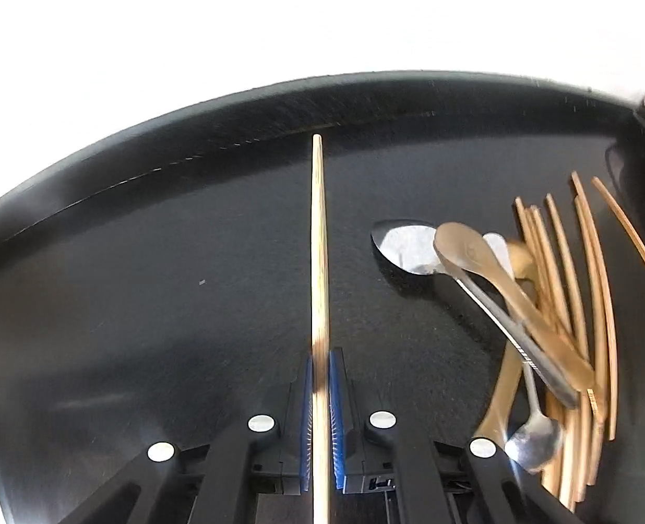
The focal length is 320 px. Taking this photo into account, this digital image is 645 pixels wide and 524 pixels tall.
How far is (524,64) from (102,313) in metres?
0.483

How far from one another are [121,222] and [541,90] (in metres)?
0.462

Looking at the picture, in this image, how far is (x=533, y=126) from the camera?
295 millimetres

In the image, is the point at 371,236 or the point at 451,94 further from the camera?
the point at 451,94

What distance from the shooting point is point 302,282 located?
0.643ft

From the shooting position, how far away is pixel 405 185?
235 mm

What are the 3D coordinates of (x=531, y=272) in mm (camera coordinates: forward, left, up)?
(196, -153, -5)

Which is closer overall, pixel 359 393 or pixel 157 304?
pixel 359 393

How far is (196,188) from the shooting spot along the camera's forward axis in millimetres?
232

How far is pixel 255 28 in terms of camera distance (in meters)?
0.195

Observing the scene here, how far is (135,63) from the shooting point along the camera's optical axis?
0.182m

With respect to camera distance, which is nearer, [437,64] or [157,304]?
[157,304]

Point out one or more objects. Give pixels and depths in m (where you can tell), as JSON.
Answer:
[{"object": "single pale chopstick", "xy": [319, 244]}, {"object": "silver spoon", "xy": [534, 439], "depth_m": 0.133}, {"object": "black bench", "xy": [132, 265], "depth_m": 0.198}]

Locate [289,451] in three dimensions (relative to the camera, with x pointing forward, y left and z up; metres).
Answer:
(0.069, 0.008, -0.047)

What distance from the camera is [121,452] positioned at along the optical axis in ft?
0.452

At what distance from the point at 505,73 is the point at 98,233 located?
0.443m

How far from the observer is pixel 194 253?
0.204 m

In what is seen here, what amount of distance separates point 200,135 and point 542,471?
1.133ft
